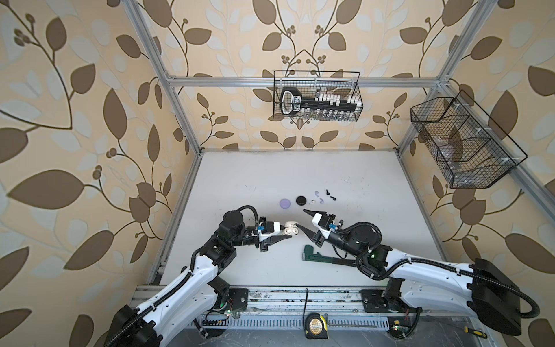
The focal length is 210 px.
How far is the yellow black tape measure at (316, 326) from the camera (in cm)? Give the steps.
Actual size ≈ 7.3 cm
Endpoints: (305, 326), (327, 326)
Size in the image = 327 - 305 = 22 px
Distance from the camera = focal length * actual size / size in the image = 210 * 7.3 / 22 = 69.7 cm
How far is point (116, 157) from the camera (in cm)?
67.9
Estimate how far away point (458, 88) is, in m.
0.85
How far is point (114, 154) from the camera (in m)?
0.68
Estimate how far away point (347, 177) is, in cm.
110.7
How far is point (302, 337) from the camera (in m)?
0.69
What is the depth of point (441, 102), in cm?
93.8
